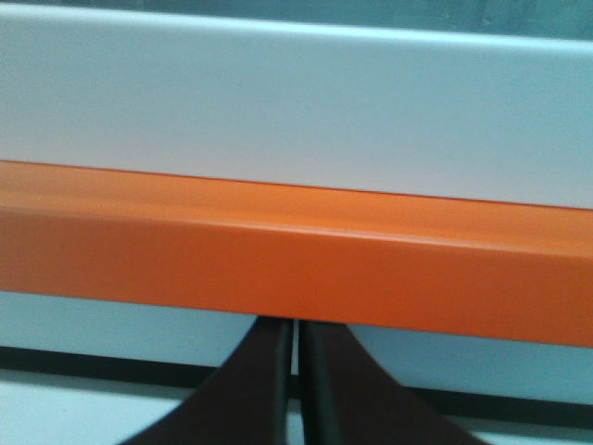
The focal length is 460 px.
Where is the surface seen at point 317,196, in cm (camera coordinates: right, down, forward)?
(0.4, -0.3, 10.8)

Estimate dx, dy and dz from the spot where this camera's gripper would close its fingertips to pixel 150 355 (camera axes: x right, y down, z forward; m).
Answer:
(-0.046, 0.016, 0.023)

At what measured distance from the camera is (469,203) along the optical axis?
0.109 metres

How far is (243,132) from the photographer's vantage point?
107mm

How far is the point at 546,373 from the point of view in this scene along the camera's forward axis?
0.443ft

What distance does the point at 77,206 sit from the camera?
0.099m

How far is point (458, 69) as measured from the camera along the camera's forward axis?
3.76 inches

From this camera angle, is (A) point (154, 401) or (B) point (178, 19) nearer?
(B) point (178, 19)

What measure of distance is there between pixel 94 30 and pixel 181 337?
0.088 metres

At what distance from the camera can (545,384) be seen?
0.447 ft

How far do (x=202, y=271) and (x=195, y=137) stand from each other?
3.3 centimetres

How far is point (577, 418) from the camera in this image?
0.144 m

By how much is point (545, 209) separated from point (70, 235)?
0.107m

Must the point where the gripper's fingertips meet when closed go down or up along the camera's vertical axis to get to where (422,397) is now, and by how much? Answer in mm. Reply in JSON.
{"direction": "down", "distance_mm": 27}

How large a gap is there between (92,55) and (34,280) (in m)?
0.052

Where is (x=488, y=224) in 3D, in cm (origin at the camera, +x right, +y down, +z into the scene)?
(4.1, 0.3, 9.9)

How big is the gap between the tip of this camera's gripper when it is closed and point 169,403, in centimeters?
5.7

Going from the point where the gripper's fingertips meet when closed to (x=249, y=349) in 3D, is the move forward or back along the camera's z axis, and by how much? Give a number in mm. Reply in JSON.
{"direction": "back", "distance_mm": 35}

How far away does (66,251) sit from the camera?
0.327ft

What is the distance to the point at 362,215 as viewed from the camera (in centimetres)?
10.0

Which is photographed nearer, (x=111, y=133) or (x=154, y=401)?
(x=111, y=133)

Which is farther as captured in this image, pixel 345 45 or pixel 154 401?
pixel 154 401

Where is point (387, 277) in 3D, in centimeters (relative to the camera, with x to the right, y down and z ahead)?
(1.8, 1.4, 9.3)

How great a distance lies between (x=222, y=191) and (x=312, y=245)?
0.092 feet

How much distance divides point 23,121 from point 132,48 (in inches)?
1.41
